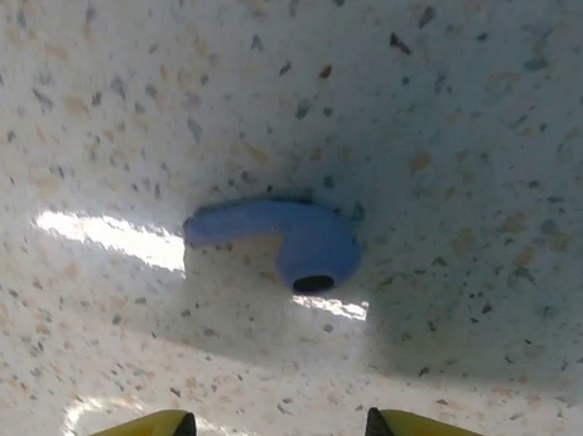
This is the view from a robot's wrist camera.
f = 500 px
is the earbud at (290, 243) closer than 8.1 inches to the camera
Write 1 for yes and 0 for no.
1
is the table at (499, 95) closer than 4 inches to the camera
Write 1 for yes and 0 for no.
1
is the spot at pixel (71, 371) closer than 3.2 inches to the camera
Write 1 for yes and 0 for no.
0
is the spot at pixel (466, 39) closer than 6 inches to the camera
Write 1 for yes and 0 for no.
1
